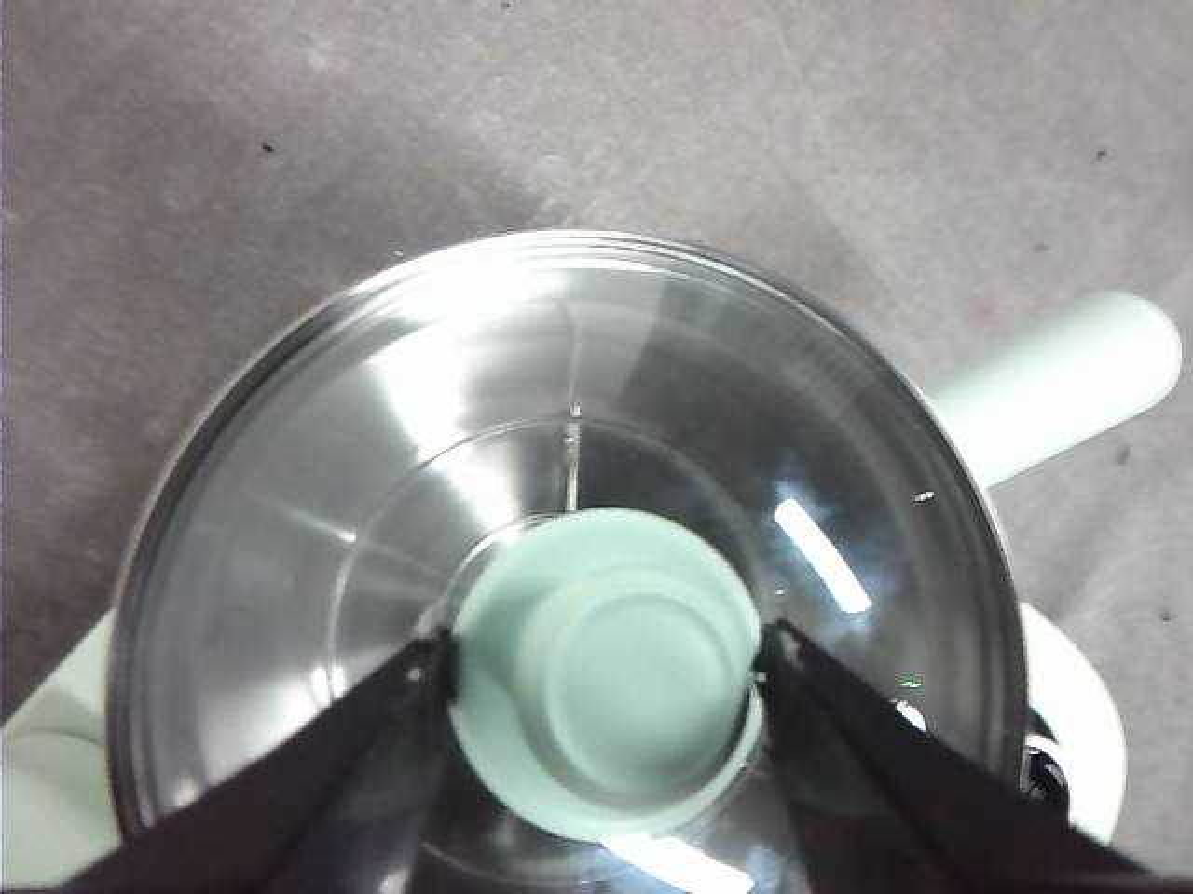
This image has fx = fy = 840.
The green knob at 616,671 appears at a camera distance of 10.6 cm.
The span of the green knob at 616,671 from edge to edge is 4.2 cm.
